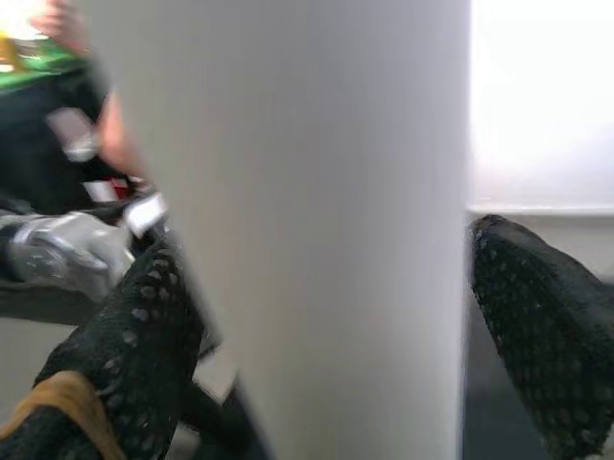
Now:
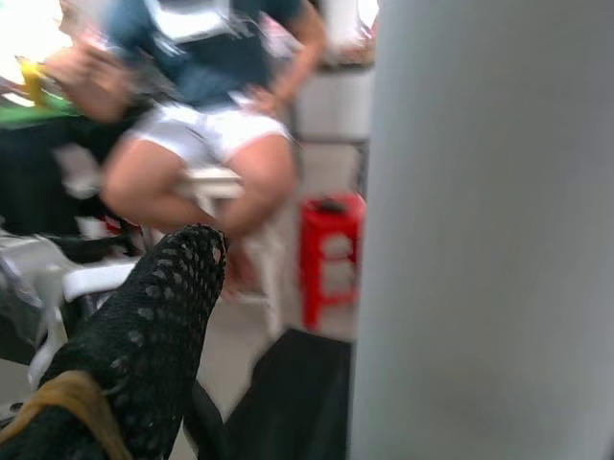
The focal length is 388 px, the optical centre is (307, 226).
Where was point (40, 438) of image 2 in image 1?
on the gripper
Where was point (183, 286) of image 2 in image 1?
on the gripper
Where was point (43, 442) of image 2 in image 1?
on the gripper
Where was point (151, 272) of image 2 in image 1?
on the gripper
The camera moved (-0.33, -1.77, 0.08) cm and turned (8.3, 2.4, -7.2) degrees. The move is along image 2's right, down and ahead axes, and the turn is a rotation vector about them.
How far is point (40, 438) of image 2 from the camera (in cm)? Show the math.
Same point in image 1: it moves with the camera, so can't triangulate
Depth by eye ≈ 6.6 cm
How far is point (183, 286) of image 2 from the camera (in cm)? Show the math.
Same point in image 1: it moves with the camera, so can't triangulate
Depth by eye ≈ 7.0 cm
